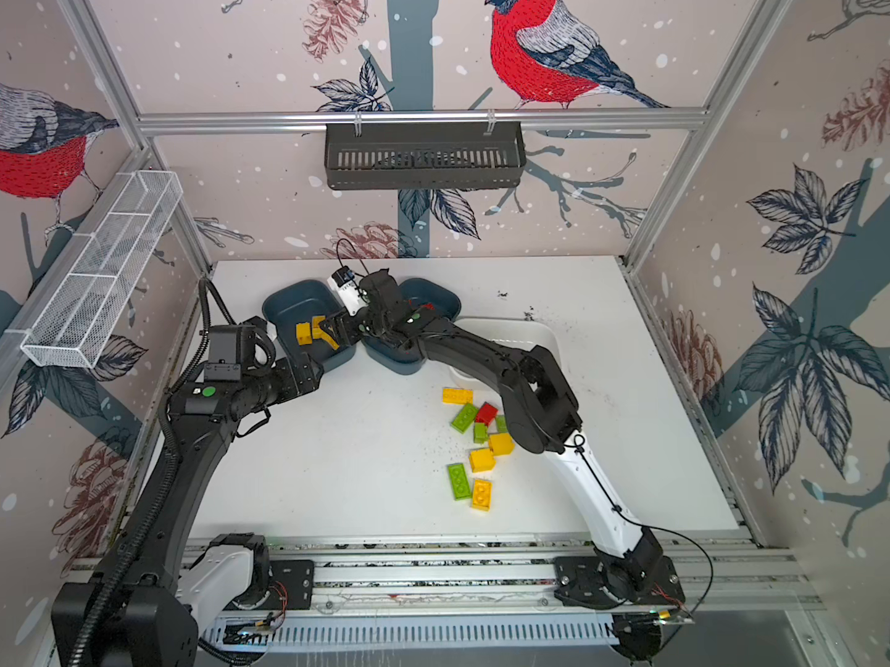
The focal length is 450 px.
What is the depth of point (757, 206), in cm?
83.2
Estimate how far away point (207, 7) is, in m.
0.834
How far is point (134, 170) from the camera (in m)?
0.929
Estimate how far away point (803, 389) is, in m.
0.736
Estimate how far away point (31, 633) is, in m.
0.687
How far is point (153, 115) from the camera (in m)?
0.954
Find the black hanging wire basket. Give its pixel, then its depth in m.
(358, 156), 0.974 m
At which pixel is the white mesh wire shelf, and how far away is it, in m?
(102, 266), 0.810 m
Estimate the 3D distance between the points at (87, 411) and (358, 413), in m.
0.506
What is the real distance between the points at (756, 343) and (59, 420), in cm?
126.2
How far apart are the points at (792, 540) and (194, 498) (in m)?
0.983
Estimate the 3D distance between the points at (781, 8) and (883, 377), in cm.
65.0
